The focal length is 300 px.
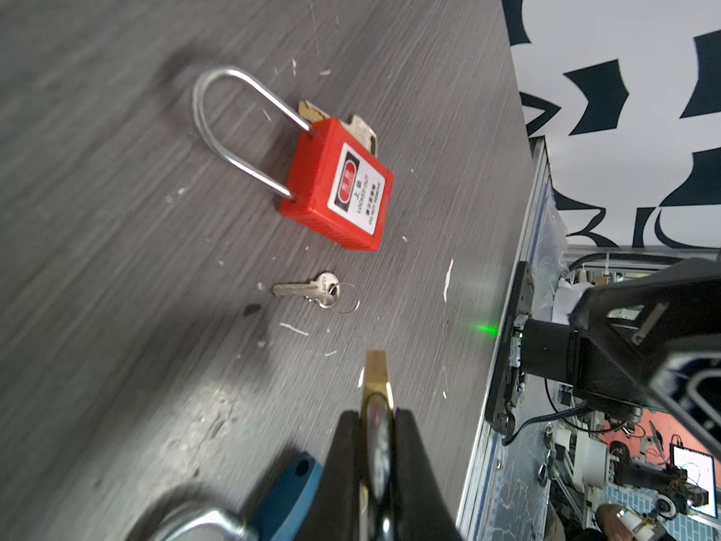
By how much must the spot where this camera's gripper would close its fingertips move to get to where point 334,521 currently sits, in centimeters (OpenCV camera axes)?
(-0.9, -0.2, -3.5)

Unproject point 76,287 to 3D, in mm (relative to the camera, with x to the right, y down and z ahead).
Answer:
(-74, 4, 82)

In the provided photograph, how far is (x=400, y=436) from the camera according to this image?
78mm

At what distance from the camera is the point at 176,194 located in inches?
3.83

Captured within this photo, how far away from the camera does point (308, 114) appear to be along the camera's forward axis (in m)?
0.129

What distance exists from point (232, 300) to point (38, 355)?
4.8 cm

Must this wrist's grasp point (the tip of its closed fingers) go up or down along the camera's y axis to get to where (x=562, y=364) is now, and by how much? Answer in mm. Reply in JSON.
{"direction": "down", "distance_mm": 49}

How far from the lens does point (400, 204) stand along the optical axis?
0.621 ft

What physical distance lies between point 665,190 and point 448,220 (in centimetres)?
47.6

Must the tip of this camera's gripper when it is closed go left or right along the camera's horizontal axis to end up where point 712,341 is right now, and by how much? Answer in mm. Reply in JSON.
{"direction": "right", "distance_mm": 112}

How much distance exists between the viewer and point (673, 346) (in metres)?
0.097

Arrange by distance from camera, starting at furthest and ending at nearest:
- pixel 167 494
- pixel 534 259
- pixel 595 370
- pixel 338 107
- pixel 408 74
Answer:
pixel 534 259
pixel 595 370
pixel 408 74
pixel 338 107
pixel 167 494

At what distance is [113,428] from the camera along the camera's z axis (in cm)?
9.0

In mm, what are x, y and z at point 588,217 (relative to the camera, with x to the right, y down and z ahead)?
(444, -97, 564)

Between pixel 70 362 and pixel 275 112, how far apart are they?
0.099 m

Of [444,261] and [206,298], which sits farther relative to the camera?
[444,261]

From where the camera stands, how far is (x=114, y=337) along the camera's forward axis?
0.291 feet

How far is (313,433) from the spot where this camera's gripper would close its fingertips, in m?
0.062

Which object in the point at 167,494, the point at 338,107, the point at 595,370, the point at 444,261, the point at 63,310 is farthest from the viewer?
the point at 595,370

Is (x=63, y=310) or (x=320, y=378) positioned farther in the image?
(x=320, y=378)

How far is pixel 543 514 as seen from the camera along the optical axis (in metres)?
0.623

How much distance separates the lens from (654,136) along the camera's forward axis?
40.3cm

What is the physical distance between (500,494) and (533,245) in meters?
0.316

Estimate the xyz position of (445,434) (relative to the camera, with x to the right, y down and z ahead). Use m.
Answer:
(0.073, 0.131, 0.260)

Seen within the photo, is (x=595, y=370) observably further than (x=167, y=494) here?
Yes

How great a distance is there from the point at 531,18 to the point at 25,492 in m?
0.533
